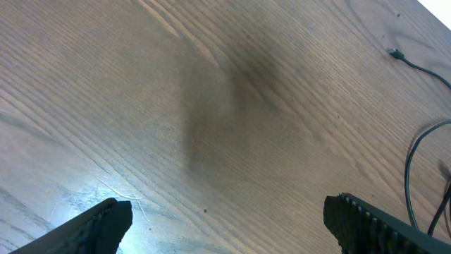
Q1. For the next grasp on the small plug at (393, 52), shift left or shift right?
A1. right

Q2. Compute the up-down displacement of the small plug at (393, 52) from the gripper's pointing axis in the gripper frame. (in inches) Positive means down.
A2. -0.7

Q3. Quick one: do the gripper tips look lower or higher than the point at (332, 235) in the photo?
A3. higher

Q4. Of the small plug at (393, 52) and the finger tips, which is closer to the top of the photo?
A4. the small plug at (393, 52)

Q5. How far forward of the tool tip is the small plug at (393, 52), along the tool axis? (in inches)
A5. 12.8

